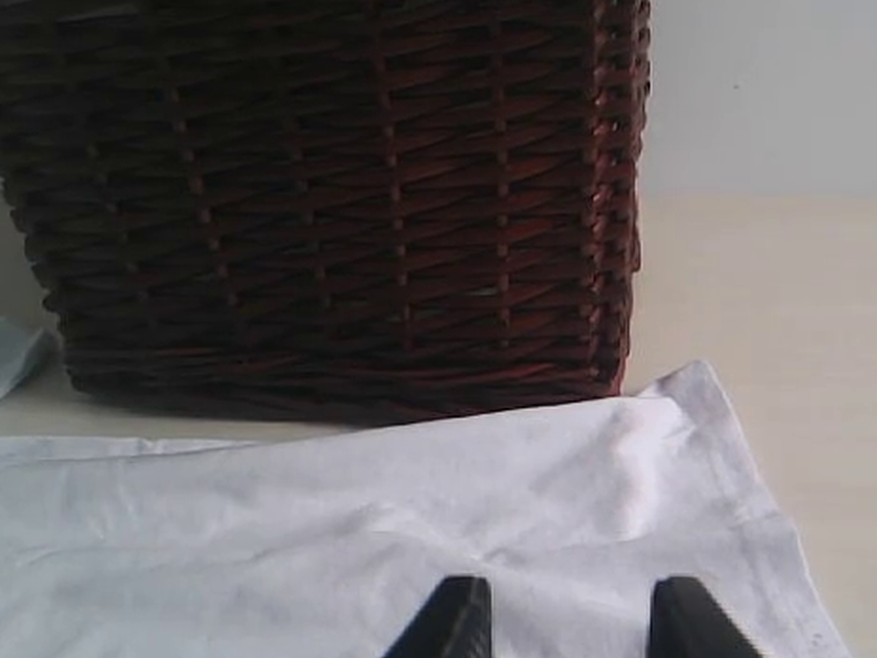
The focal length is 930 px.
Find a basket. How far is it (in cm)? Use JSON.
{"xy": [310, 193], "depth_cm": 38.7}
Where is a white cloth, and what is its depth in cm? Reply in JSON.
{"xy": [172, 611], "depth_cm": 35.2}
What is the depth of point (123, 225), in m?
0.40
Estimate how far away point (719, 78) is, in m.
0.65
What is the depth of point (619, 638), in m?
0.34
